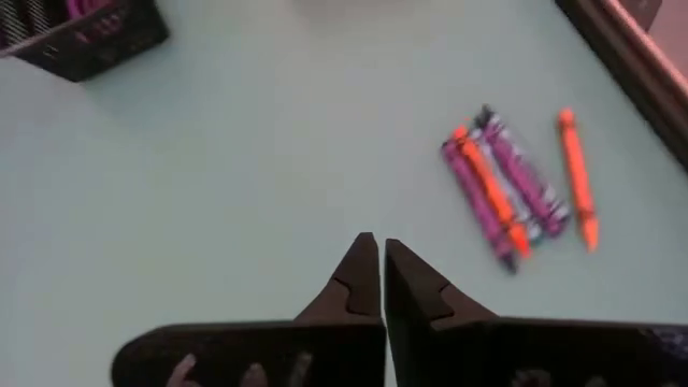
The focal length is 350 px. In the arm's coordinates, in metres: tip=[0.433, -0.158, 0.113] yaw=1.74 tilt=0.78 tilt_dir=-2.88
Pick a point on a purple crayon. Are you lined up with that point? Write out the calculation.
Purple crayon: pixel (492, 230)
Where the gripper would land if it went straight down: (383, 296)
Error right in the picture: about 0.066 m
Error up in the picture: about 0.036 m
Picture right, in the arm's axes = (cos(yaw), sin(yaw)) = (cos(1.74), sin(1.74)) = (-0.168, 0.986)
Picture up, in the arm's axes = (-sin(yaw), cos(yaw)) = (-0.986, -0.168)
Move = error right * picture right + error up * picture up = 0.066 * (-0.168, 0.986) + 0.036 * (-0.986, -0.168) = (-0.047, 0.059) m
New position = tip + move = (0.433, -0.158) + (-0.047, 0.059) = (0.386, -0.099) m
Length of the move = sqrt((-0.047)^2 + 0.059^2) = 0.075 m
Lined up (within 0.02 m)? 0.075 >= 0.02, so no
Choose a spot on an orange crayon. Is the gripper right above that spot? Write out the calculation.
Orange crayon: pixel (588, 221)
Where the gripper would land if it went straight down: (383, 296)
Error right in the picture: about 0.122 m
Error up in the picture: about 0.040 m
Picture right, in the arm's axes = (cos(yaw), sin(yaw)) = (cos(1.74), sin(1.74)) = (-0.168, 0.986)
Picture up, in the arm's axes = (-sin(yaw), cos(yaw)) = (-0.986, -0.168)
Move = error right * picture right + error up * picture up = 0.122 * (-0.168, 0.986) + 0.040 * (-0.986, -0.168) = (-0.060, 0.114) m
New position = tip + move = (0.433, -0.158) + (-0.060, 0.114) = (0.373, -0.044) m
Length of the move = sqrt((-0.060)^2 + 0.114^2) = 0.129 m
Lined up (within 0.02 m)? 0.129 >= 0.02, so no
